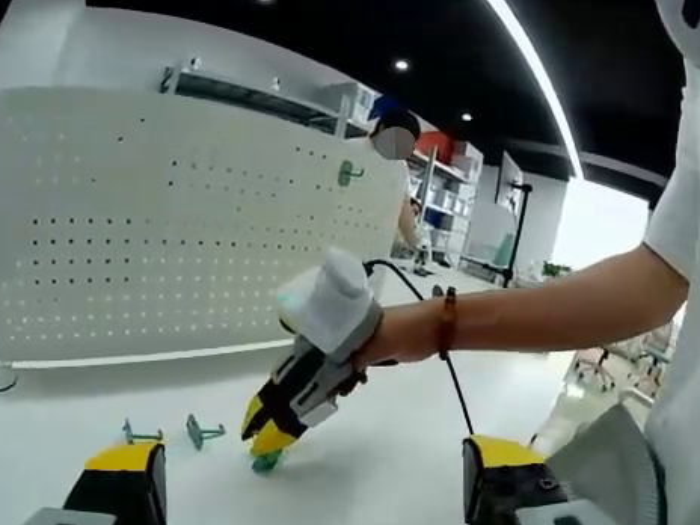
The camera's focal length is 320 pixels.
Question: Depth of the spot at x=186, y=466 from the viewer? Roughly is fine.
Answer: The photo places the spot at x=186, y=466 at a depth of 0.24 meters.

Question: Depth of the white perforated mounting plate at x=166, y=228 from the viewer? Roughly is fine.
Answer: The photo places the white perforated mounting plate at x=166, y=228 at a depth of 0.37 meters.

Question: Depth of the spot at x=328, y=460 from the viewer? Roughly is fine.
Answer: The photo places the spot at x=328, y=460 at a depth of 0.30 meters.

